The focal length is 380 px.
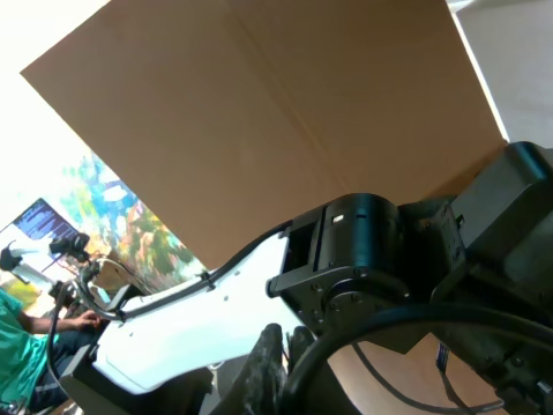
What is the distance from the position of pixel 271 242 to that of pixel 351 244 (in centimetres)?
6.4

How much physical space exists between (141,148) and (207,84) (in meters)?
0.200

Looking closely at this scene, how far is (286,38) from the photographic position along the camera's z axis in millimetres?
772

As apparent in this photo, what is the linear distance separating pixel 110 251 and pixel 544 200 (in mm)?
2713

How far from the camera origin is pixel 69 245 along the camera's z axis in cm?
233.7

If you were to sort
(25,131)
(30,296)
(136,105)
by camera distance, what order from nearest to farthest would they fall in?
(136,105)
(25,131)
(30,296)

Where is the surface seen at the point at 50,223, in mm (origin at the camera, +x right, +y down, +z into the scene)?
(-1390, 99, 2347)

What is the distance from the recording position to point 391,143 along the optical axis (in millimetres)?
905

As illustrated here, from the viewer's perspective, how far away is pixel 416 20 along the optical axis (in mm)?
795

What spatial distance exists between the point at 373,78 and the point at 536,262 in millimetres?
739

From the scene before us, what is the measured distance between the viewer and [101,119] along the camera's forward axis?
78.8 cm

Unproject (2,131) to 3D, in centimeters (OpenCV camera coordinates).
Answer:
(-158.0, -44.1, 221.0)

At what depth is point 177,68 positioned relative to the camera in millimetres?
767

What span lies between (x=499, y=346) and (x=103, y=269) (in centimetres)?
245.5

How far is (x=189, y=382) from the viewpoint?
354 mm

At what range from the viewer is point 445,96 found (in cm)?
87.5

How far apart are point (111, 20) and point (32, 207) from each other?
199.7 centimetres

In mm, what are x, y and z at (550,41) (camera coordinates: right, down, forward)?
(475, -289, 625)

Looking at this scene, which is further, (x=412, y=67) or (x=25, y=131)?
(x=25, y=131)

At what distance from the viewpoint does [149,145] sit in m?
0.825

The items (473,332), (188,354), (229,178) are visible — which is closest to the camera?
(473,332)

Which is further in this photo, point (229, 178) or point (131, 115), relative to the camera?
point (229, 178)
